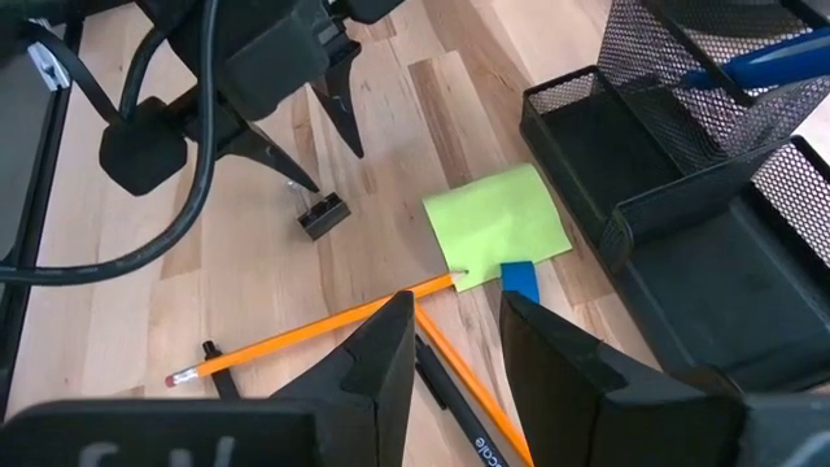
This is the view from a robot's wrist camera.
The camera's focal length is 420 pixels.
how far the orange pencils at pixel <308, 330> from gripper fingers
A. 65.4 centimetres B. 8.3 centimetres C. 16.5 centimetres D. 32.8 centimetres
C

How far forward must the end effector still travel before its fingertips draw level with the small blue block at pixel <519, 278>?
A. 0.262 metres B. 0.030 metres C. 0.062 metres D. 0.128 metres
D

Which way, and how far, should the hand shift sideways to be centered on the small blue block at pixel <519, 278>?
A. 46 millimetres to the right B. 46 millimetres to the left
A

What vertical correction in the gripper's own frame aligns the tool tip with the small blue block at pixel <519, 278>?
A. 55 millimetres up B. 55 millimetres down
B

